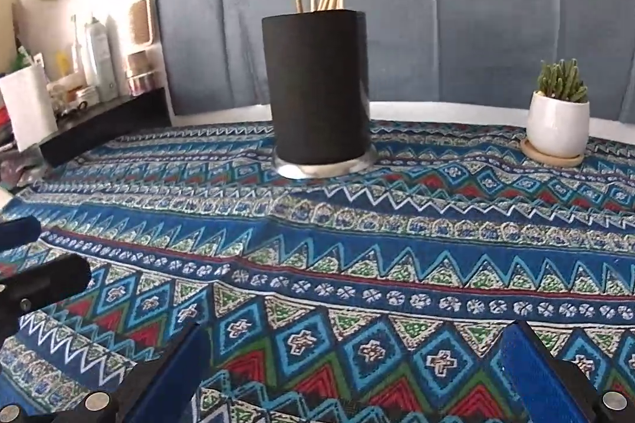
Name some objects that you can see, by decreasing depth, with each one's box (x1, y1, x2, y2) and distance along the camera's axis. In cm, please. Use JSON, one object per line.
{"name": "white potted plant", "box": [527, 60, 590, 160], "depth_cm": 34.3}
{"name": "black cylindrical container", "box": [262, 10, 374, 178], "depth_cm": 30.9}

